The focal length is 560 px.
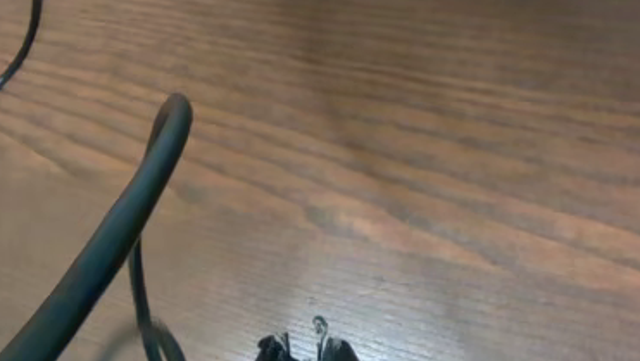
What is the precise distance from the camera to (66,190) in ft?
1.154

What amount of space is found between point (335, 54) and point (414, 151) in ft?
0.229

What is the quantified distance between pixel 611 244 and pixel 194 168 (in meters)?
0.220

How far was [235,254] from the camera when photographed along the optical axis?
0.312 metres

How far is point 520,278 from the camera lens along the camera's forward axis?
0.877 ft

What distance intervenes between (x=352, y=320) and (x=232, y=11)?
0.625ft

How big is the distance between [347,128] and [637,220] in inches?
5.61

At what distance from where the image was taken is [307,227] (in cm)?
30.1

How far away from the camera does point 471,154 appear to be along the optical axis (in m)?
0.281

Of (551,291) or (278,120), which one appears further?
(278,120)

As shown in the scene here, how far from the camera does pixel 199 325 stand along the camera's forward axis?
1.026 feet

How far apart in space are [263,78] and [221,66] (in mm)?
28

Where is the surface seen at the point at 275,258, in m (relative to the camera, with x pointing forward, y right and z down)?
(0.304, -0.025, 0.042)

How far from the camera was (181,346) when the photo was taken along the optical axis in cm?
31.5

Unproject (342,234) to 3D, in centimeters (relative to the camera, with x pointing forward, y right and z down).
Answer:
(29.5, 1.1, 2.8)

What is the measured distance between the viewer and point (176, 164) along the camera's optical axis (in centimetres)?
32.9

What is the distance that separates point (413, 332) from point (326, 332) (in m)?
0.045

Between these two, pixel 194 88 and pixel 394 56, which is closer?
pixel 394 56

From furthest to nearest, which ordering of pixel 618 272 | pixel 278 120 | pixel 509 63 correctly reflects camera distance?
pixel 278 120
pixel 509 63
pixel 618 272

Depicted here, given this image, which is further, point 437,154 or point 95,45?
point 95,45

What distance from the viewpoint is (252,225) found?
311 millimetres

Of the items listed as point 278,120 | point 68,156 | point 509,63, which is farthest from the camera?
point 68,156

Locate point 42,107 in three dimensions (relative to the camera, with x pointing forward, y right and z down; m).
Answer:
(0.366, -0.186, -0.049)
